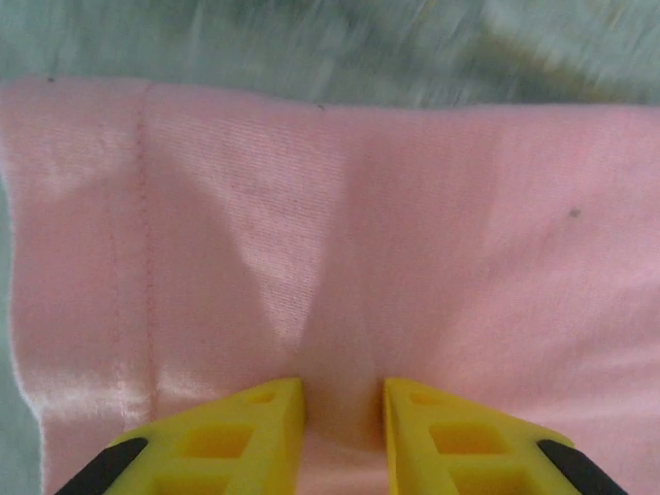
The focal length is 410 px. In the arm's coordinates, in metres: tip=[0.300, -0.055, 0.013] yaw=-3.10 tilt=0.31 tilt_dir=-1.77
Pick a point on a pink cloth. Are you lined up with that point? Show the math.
Pink cloth: pixel (219, 242)
Where the gripper would land: (340, 400)
Gap right in the image: about -0.025 m
Gap up in the image: about 0.038 m
Image right, in the arm's axes = (cos(yaw), sin(yaw)) = (cos(-3.10), sin(-3.10)) = (-0.999, -0.042)
Image up, in the arm's axes = (-sin(yaw), cos(yaw)) = (0.042, -0.999)
Move = gap right * image right + gap up * image up = -0.025 * (-0.999, -0.042) + 0.038 * (0.042, -0.999) = (0.027, -0.037) m
Goal = tip + move = (0.300, -0.055) + (0.027, -0.037) = (0.327, -0.092) m
Length of the move = sqrt(0.027^2 + (-0.037)^2) = 0.046 m
Lined up (within 0.02 m)? 0.046 >= 0.02, so no
